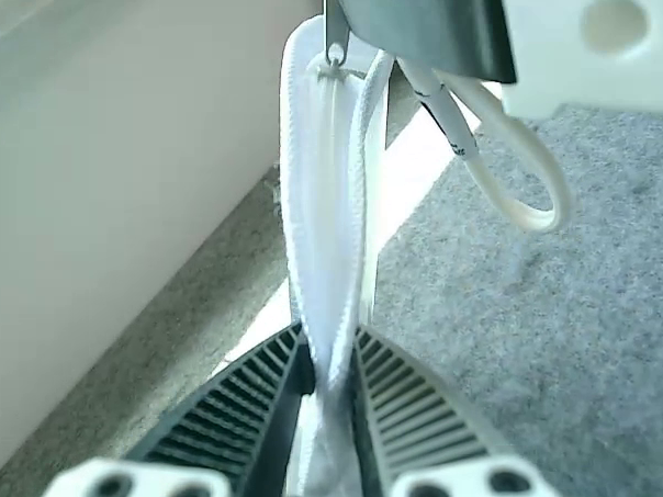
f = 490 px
In this image, which is closer: the point at <422, 394> or the point at <42, 214>?
the point at <422, 394>

Checking: how far is the point at <130, 77> from my camera right now?
roughly 43 centimetres

I want to know how far the point at <471, 339> is from the camera.
roughly 27 centimetres

